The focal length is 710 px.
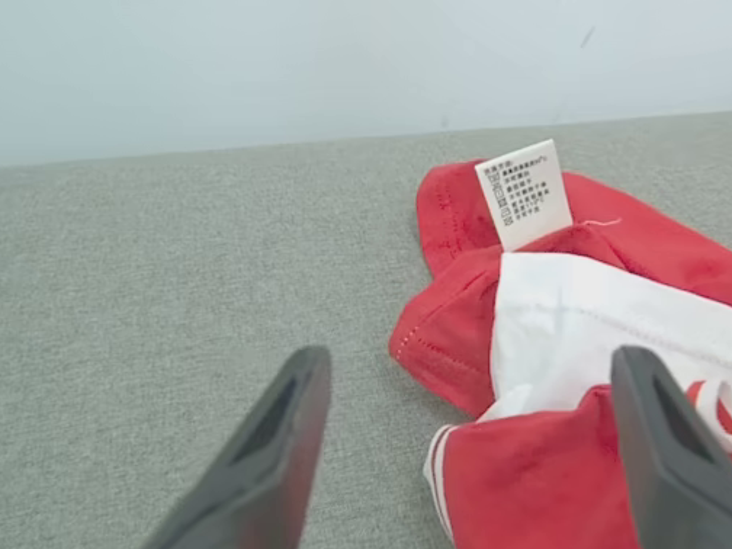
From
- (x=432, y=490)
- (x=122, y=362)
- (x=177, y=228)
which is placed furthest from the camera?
(x=177, y=228)

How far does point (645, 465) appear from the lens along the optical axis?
8.1 centimetres

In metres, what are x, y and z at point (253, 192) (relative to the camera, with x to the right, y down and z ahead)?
(-0.054, -0.039, 0.355)

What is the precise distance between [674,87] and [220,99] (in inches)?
14.93

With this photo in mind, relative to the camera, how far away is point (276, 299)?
11.11 inches

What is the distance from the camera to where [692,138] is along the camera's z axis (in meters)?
0.411

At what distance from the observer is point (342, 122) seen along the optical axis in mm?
564

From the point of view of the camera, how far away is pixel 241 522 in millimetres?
77

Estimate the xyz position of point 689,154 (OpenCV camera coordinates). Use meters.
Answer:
(0.185, -0.069, 0.391)

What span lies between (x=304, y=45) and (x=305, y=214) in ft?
0.774

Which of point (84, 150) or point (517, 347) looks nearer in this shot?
point (517, 347)

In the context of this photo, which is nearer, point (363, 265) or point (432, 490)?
point (432, 490)

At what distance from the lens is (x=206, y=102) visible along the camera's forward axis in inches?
21.16

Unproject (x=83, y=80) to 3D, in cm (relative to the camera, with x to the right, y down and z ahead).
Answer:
(-19.1, -13.2, 51.4)

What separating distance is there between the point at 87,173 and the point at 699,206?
0.310 m

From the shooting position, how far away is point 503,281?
0.195m

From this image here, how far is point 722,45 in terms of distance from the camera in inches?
22.86

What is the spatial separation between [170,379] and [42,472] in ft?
0.154

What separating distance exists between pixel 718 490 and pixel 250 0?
49.3 centimetres

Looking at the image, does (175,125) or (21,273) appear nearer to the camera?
(21,273)

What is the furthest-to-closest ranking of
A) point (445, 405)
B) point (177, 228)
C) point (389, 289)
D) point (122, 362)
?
point (177, 228) → point (389, 289) → point (122, 362) → point (445, 405)

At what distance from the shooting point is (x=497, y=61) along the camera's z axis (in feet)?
1.821

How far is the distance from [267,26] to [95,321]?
30.6 centimetres
